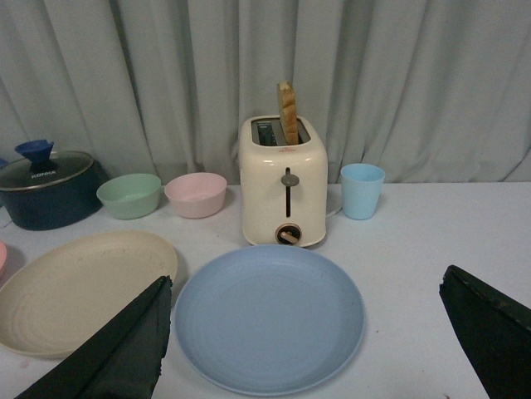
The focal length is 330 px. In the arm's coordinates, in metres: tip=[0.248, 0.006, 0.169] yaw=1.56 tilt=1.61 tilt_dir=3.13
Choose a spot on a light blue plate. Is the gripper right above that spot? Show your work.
Light blue plate: at (270, 317)
Going straight down, the gripper lands: below the image
Gap right in the image ≈ -0.009 m
Gap up in the image ≈ 0.218 m
Image right, in the arm's axes = (cos(yaw), sin(yaw)) = (cos(1.56), sin(1.56)) = (0.011, 1.000)
Image up, in the arm's axes = (-sin(yaw), cos(yaw)) = (-1.000, 0.011)
Move = gap right × image right + gap up × image up = -0.009 × (0.011, 1.000) + 0.218 × (-1.000, 0.011) = (-0.218, -0.007) m
New position = tip + move = (0.248, 0.006) + (-0.218, -0.007) = (0.030, -0.001) m
Distance to move = √((-0.218)² + (-0.007)²) = 0.218 m
Lined up (within 0.02 m)? 0.218 ≥ 0.02, so no
